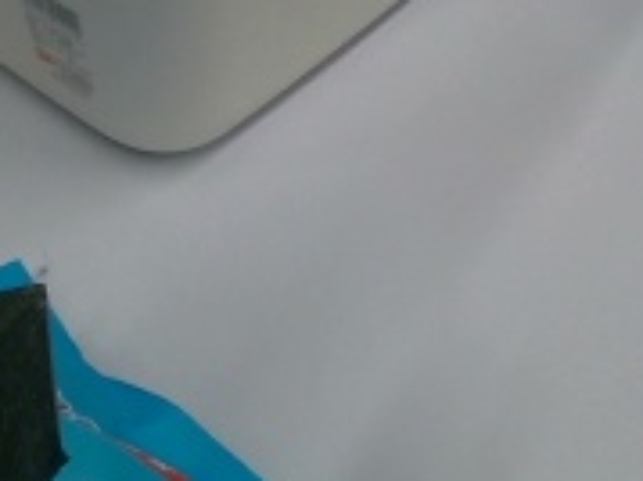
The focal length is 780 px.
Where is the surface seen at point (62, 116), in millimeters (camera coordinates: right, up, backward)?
(-96, 46, -289)

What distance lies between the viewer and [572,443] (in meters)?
0.235

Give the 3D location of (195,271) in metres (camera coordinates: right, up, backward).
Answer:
(-0.042, -0.010, -0.256)

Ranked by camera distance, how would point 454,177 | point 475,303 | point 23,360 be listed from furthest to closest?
point 454,177 > point 475,303 > point 23,360

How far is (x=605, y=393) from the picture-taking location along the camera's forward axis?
247 millimetres

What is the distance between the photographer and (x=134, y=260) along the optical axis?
255mm

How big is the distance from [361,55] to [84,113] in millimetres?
119

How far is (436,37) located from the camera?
342 millimetres

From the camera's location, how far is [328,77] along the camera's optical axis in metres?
0.319

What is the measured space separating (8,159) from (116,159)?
0.037 meters

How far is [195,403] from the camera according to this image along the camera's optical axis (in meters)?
0.228

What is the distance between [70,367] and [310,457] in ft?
0.239

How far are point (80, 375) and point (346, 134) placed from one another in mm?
147

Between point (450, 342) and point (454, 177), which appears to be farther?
point (454, 177)

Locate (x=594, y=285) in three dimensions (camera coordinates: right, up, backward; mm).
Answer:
(94, -16, -272)

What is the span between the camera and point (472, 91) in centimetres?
32.4

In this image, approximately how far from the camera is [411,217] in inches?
11.04

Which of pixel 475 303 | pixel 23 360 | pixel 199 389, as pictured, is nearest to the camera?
pixel 23 360

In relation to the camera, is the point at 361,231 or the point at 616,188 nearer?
the point at 361,231

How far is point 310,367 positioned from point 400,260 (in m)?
0.053

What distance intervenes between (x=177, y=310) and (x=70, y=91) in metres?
0.086

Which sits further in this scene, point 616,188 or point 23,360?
point 616,188

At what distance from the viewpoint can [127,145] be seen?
28.4 cm
